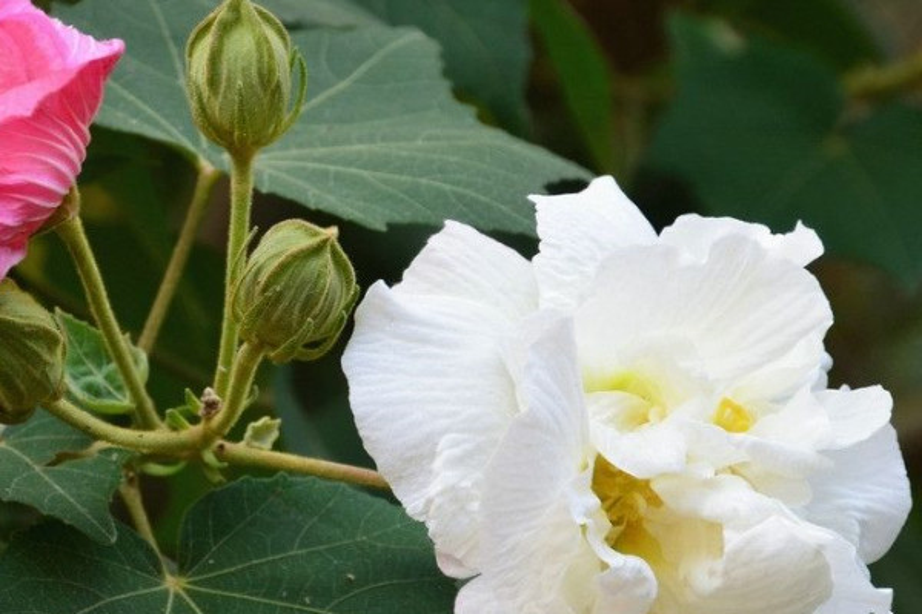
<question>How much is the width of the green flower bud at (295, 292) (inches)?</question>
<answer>0.8</answer>
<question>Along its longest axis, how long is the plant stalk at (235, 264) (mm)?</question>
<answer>45</answer>
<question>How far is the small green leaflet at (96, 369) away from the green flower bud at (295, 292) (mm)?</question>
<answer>70</answer>
